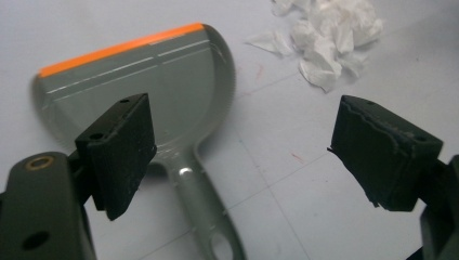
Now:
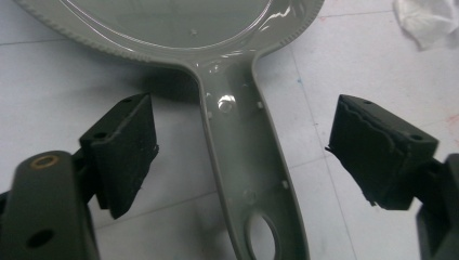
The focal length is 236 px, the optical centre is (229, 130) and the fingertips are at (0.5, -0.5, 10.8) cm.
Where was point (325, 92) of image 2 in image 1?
[260, 143]
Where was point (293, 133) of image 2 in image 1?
[243, 176]
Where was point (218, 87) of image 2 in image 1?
[179, 165]
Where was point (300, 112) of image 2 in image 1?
[245, 161]
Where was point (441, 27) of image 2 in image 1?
[330, 77]
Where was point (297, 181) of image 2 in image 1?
[250, 207]
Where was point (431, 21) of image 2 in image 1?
[323, 75]
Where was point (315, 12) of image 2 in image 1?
[230, 97]
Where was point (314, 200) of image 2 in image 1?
[266, 218]
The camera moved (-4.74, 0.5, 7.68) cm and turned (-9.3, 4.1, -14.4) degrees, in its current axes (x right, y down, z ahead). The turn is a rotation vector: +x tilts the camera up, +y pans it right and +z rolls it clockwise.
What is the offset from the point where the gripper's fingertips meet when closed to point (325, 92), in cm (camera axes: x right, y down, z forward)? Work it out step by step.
In image 1: (260, 143)
Lens distortion: small
Without the rotation = (260, 143) rotated by (9.3, -4.1, 14.4) degrees = (244, 110)
Parallax in x = 244 - 325 = -81 px
Pixels from centre = 244 - 229 = 15 px
Depth = (focal length * move right - pixels from centre * move ahead) / parallax = (236 * (-4.74) - 15 * 7.68) / (-81) = (-1118.64 - 115.2) / (-81) = -1233.84 / (-81) = 15.2 cm
Right of the camera = (x - centre x) * depth / focal length = (325 - 229) * 15.2 / 236 = 6.2 cm
Down from the camera = (y - centre y) * depth / focal length = (92 - 130) * 15.2 / 236 = -2.4 cm
From the fingertips = (right, down, depth) - fingertips = (6.2, -2.4, 15.2) - (0.5, -0.5, 10.8) = (5.7, -1.9, 4.4) cm
Between the fingers? no
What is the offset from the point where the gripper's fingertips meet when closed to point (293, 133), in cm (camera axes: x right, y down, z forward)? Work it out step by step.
In image 1: (243, 176)
Lens distortion: small
Without the rotation = (243, 176) rotated by (9.3, -4.1, 14.4) degrees = (219, 137)
Parallax in x = 219 - 293 = -74 px
Pixels from centre = 219 - 229 = -10 px
Depth = (focal length * move right - pixels from centre * move ahead) / parallax = (236 * (-4.74) - (-10) * 7.68) / (-74) = (-1118.64 - (-76.8)) / (-74) = -1041.84 / (-74) = 14.1 cm
Right of the camera = (x - centre x) * depth / focal length = (293 - 229) * 14.1 / 236 = 3.8 cm
Down from the camera = (y - centre y) * depth / focal length = (133 - 130) * 14.1 / 236 = 0.2 cm
From the fingertips = (right, down, depth) - fingertips = (3.8, 0.2, 14.1) - (0.5, -0.5, 10.8) = (3.3, 0.7, 3.3) cm
Between the fingers? no
